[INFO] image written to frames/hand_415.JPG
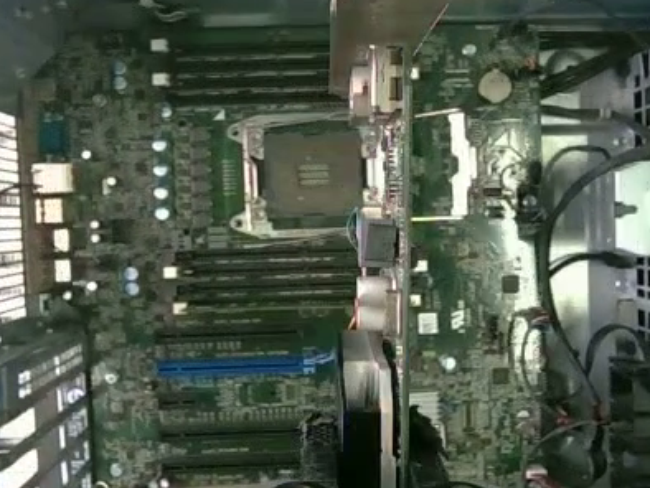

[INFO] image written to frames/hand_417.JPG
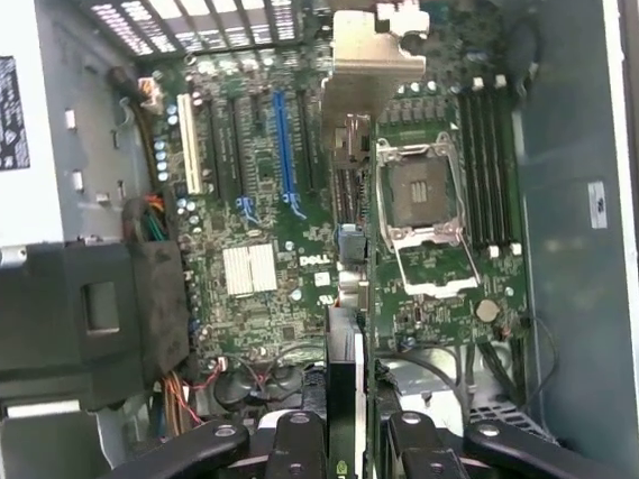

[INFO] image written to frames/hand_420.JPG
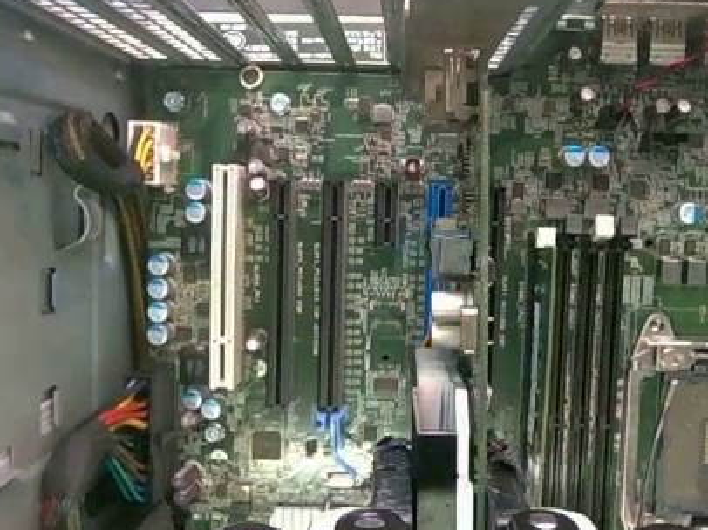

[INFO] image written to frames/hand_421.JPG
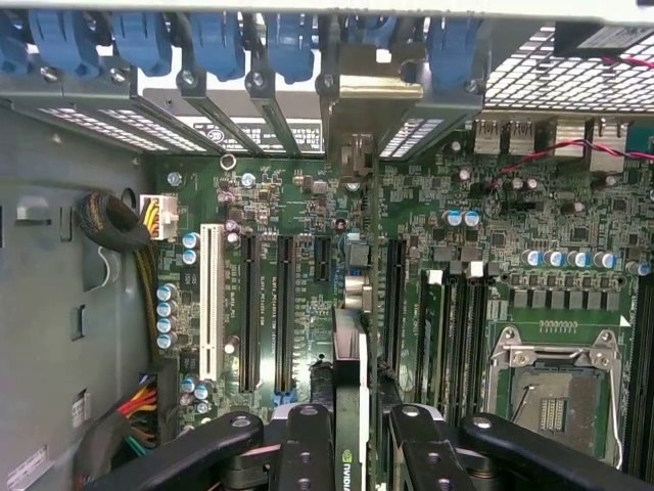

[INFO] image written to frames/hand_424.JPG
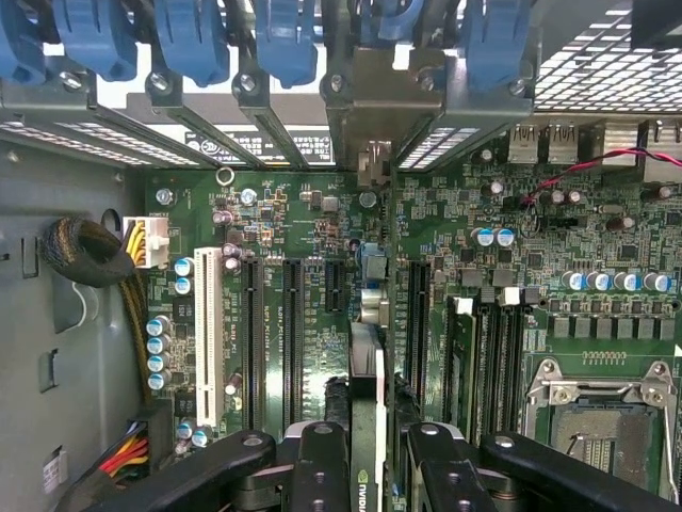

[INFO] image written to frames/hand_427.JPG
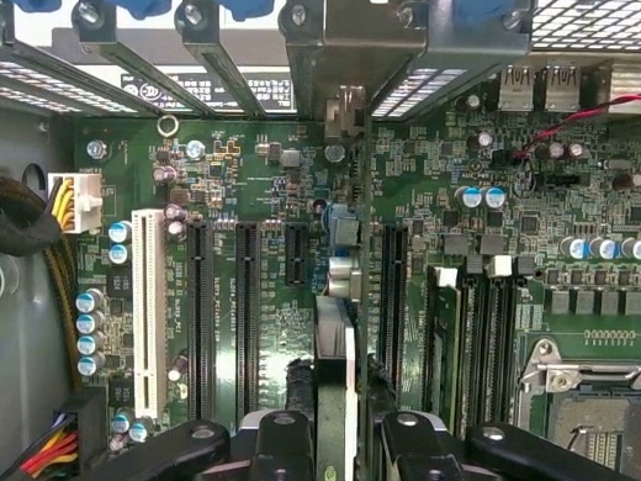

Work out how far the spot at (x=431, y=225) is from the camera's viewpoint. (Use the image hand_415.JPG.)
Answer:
It's roughly 15.8 inches from the lens.
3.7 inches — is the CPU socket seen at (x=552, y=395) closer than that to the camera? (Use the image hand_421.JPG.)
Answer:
no
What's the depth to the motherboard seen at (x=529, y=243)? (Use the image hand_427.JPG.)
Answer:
Somewhere near 8.2 inches.
